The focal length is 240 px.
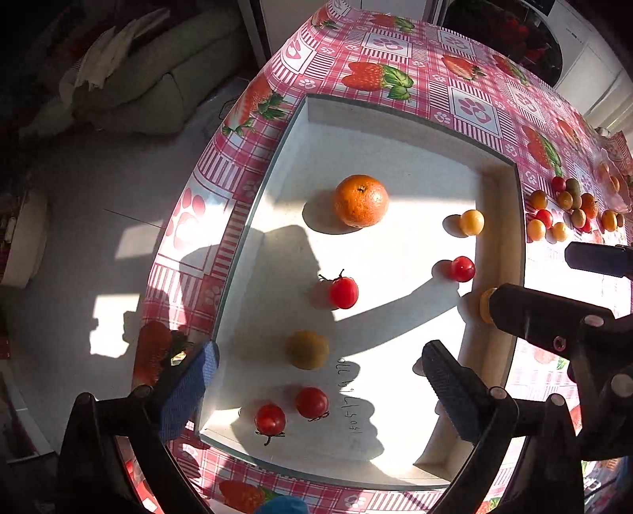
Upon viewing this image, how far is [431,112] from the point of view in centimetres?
21.5

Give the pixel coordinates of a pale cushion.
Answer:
(130, 78)

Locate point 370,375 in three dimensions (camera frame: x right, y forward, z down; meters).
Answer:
(0.039, 0.166, 0.078)

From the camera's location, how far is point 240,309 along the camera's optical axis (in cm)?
17.9

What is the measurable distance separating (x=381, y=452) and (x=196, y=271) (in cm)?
21.0

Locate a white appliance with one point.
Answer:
[585, 60]

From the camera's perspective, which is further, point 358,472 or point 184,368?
point 358,472

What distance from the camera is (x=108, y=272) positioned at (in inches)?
31.58

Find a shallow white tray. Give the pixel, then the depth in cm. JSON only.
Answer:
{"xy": [356, 138], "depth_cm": 20.4}

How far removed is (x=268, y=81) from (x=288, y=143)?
97 millimetres

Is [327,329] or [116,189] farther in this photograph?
[116,189]

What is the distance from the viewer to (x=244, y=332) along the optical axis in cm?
17.6

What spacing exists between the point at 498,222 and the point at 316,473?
0.867 feet

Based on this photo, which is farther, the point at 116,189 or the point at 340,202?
the point at 116,189

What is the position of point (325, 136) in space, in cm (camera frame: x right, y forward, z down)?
(0.7, 20.6, -12.5)

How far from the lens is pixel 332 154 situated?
20.1 cm

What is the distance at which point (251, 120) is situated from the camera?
0.20 m

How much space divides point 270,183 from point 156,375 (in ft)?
0.59

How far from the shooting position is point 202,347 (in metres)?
0.09

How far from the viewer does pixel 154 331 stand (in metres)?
0.15
